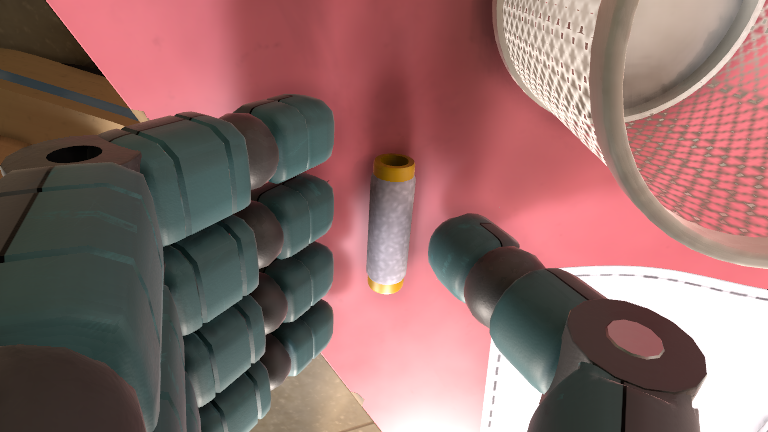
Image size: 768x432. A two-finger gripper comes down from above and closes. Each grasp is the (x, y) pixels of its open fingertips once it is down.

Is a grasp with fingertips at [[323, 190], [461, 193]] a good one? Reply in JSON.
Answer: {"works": true}

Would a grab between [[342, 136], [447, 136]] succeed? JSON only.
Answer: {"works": false, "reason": "slips"}

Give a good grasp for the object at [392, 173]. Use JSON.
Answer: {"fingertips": [[342, 218], [437, 223]]}

